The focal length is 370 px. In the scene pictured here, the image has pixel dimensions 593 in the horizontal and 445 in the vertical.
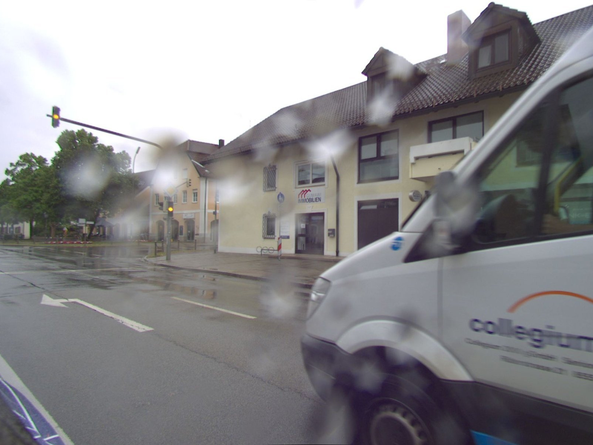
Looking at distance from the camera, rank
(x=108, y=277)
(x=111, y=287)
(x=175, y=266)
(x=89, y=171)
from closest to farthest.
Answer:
1. (x=111, y=287)
2. (x=108, y=277)
3. (x=175, y=266)
4. (x=89, y=171)

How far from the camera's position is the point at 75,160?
151ft

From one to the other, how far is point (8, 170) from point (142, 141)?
62.6 m

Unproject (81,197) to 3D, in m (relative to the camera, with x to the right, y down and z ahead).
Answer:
(-24.27, -2.78, 43.40)

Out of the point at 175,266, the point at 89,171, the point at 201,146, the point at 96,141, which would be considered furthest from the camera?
the point at 201,146

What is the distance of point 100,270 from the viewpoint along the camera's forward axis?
574 inches

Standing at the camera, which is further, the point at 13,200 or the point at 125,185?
the point at 13,200

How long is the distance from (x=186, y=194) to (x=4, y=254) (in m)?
25.6

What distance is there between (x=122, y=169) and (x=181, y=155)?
7.80 meters

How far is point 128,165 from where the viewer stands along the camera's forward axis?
4959cm

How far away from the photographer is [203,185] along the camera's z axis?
151ft

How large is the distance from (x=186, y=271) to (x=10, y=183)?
68.6 meters

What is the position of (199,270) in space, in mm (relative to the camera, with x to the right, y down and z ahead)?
(-3674, 1791, 14470)

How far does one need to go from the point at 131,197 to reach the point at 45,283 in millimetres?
41766

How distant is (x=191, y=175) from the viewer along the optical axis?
47.6 metres

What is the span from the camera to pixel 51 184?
4575 cm

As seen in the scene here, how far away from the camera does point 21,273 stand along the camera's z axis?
12.8 metres

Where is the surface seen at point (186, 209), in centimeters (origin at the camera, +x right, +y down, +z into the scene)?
(-1383, -163, 4800)

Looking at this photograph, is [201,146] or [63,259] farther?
[201,146]

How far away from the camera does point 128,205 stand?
50106 millimetres

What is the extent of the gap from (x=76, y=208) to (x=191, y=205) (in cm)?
1261

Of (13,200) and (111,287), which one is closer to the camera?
(111,287)

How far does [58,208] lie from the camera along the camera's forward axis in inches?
1749
